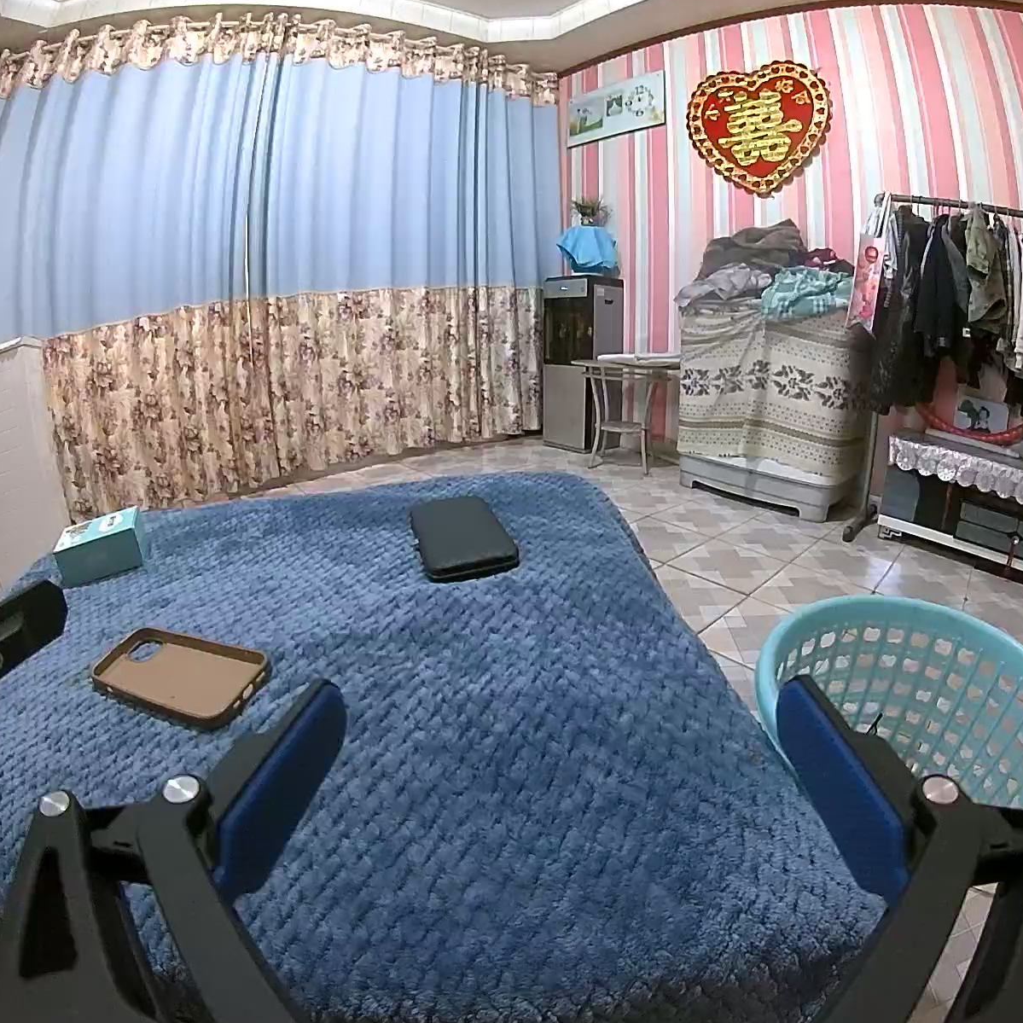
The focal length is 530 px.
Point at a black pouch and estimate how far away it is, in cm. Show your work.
Pixel: (463, 539)
Edge pixels: (417, 548), (503, 525)
Size in pixels = sqrt((503 - 417)**2 + (548 - 525)**2) = 89 px
Actual size ~ 8.4 cm
Distance = focal length * actual size / size in pixels = 530 * 8.4 / 89 = 50.0 cm
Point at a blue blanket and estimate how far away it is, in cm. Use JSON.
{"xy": [521, 784], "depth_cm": 23.2}
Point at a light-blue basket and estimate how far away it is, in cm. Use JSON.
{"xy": [932, 648], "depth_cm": 35.8}
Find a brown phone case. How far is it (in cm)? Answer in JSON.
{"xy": [182, 675], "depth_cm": 28.4}
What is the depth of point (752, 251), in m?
1.921
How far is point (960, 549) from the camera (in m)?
1.587
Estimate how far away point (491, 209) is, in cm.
273.3
